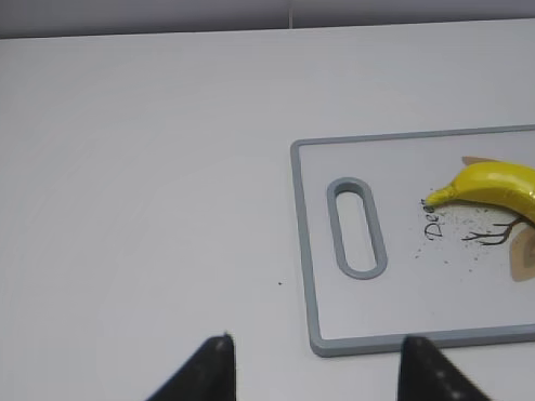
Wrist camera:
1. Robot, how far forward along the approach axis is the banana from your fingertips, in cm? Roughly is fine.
32 centimetres.
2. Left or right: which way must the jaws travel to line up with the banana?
Going by the photo, right.
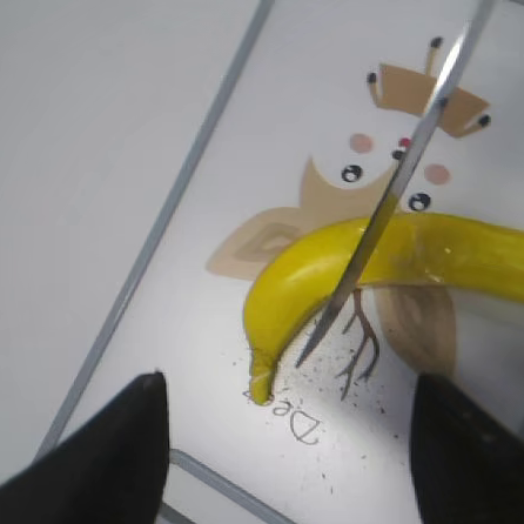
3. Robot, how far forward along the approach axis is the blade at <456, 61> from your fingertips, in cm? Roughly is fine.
22 centimetres.
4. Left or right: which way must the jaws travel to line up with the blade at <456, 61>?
Going by the photo, right.
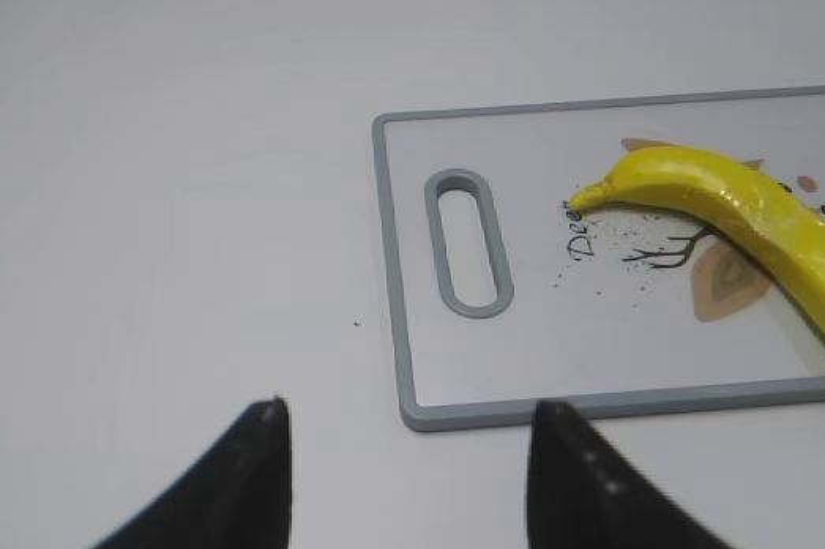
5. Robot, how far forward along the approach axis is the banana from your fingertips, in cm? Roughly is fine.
32 centimetres.
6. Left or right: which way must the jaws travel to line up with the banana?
Going by the photo, right.
